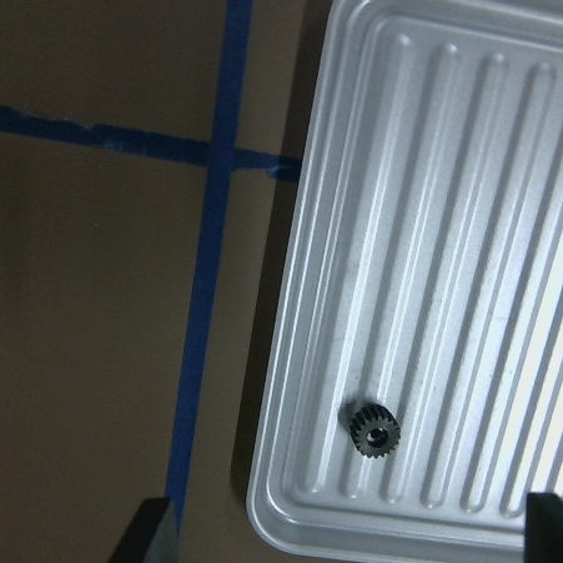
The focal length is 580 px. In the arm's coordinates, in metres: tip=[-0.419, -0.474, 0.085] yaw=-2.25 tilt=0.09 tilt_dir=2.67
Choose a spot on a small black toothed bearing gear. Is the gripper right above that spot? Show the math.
Small black toothed bearing gear: at (373, 425)
Spot straight below the gripper: (325, 383)
Gap right in the picture ≈ 0.020 m
Gap up in the picture ≈ -0.016 m
Picture right, in the arm's axes = (cos(yaw), sin(yaw)) = (cos(-2.25), sin(-2.25)) = (-0.628, -0.778)
Picture up, in the arm's axes = (-sin(yaw), cos(yaw)) = (0.778, -0.628)
Move = gap right · picture right + gap up · picture up = 0.020 · (-0.628, -0.778) + (-0.016) · (0.778, -0.628) = (-0.025, -0.006) m
New position = tip + move = (-0.419, -0.474) + (-0.025, -0.006) = (-0.444, -0.480) m
Length of the move = √((-0.025)² + (-0.006)²) = 0.026 m
Lined up (within 0.02 m)? 0.026 ≥ 0.02, so no
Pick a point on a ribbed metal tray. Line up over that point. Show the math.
Ribbed metal tray: at (491, 271)
Spot straight below the gripper: (325, 383)
Gap right in the picture ≈ 0.072 m
Gap up in the picture ≈ 0.049 m
Picture right, in the arm's axes = (cos(yaw), sin(yaw)) = (cos(-2.25), sin(-2.25)) = (-0.628, -0.778)
Picture up, in the arm's axes = (-sin(yaw), cos(yaw)) = (0.778, -0.628)
Move = gap right · picture right + gap up · picture up = 0.072 · (-0.628, -0.778) + 0.049 · (0.778, -0.628) = (-0.007, -0.087) m
New position = tip + move = (-0.419, -0.474) + (-0.007, -0.087) = (-0.426, -0.561) m
Length of the move = √((-0.007)² + (-0.087)²) = 0.087 m
Already lined up (within 0.02 m)? 0.087 ≥ 0.02, so no
